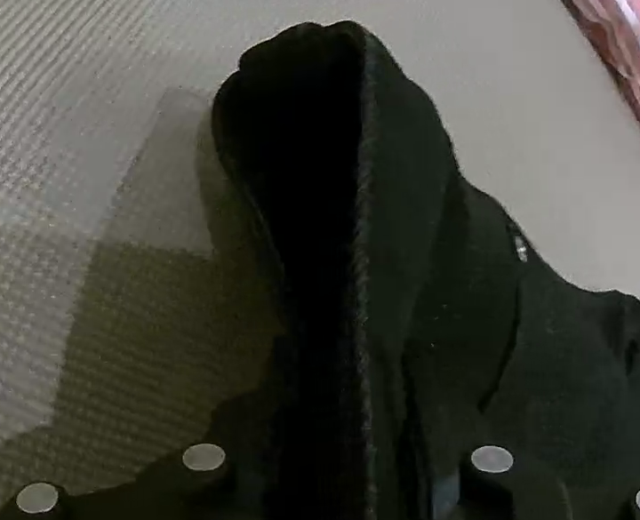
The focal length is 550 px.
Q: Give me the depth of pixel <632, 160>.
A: Approximately 17.0 inches.
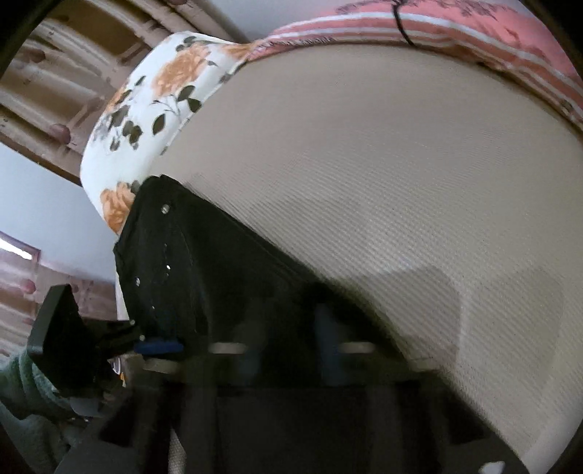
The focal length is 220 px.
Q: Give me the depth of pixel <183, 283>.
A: Approximately 7.4 inches.
